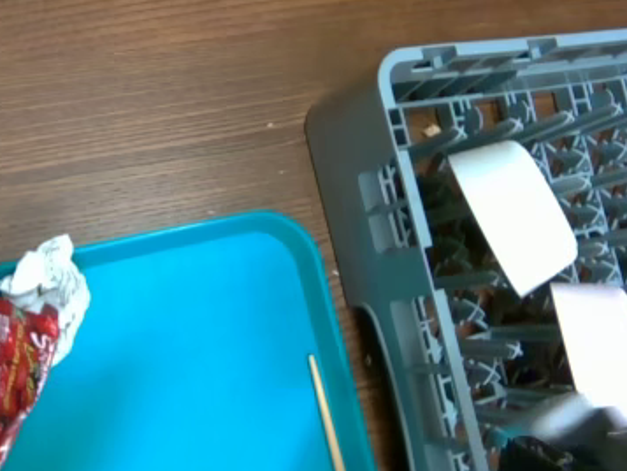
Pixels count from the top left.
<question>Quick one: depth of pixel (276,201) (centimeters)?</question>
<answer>46.5</answer>
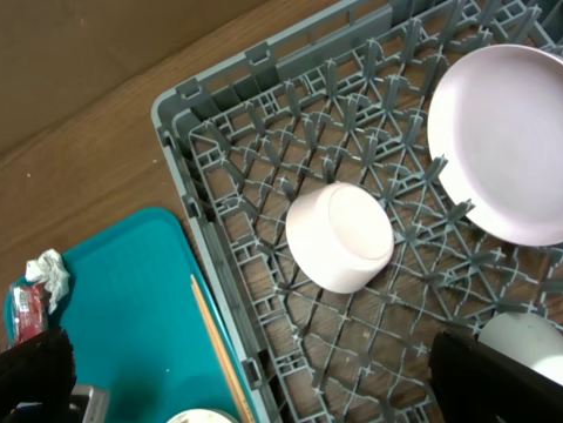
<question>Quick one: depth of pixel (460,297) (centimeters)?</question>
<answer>44.3</answer>
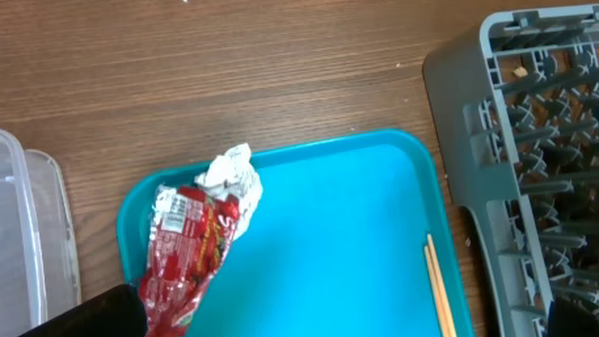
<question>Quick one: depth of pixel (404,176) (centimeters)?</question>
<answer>44.1</answer>
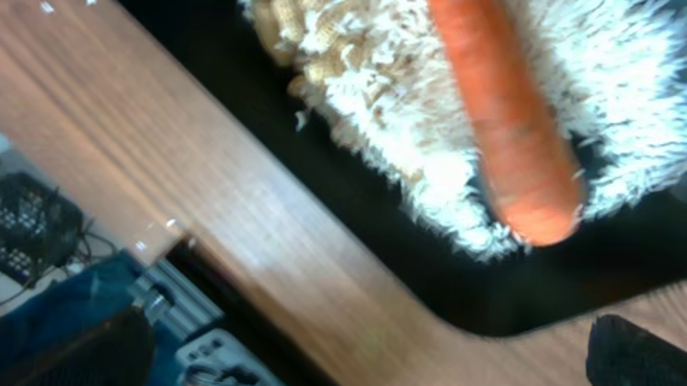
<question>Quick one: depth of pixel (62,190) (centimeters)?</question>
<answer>31.8</answer>
